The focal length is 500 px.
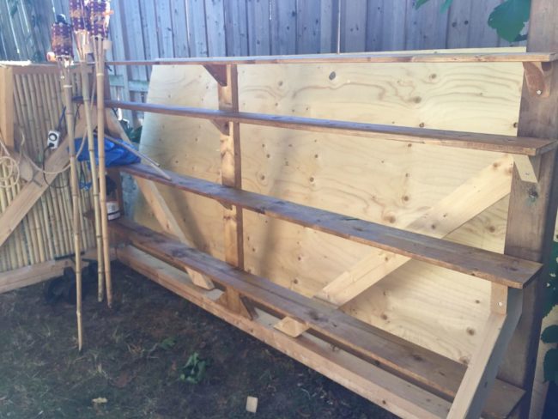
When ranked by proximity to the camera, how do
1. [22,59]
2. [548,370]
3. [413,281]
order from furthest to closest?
1. [22,59]
2. [413,281]
3. [548,370]

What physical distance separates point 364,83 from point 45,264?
263 cm

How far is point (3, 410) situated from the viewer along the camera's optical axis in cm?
236

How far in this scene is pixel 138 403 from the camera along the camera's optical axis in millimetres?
2402

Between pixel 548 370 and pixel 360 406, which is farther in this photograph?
pixel 360 406

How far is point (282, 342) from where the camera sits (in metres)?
2.59

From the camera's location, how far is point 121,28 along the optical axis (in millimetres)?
4633

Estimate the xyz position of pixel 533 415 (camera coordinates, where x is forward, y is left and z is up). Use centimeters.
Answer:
(215, -110, -88)

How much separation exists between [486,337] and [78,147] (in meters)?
2.75

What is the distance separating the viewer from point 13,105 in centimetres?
313

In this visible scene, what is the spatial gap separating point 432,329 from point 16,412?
1971mm

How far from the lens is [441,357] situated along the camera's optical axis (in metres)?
2.07

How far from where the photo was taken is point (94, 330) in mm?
3016

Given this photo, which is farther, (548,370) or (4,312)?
(4,312)

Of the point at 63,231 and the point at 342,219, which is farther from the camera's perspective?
the point at 63,231

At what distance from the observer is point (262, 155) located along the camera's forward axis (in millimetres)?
2916

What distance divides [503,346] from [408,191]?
2.80 feet

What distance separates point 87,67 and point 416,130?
2.37 metres

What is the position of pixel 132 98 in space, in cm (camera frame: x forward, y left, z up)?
(469, 137, 104)

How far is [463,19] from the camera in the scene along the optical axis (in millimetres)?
2346

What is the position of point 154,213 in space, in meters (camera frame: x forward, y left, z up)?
(3.70, 0.93, -0.03)

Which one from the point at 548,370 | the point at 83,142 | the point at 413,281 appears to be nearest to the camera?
the point at 548,370

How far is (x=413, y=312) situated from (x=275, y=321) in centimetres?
78
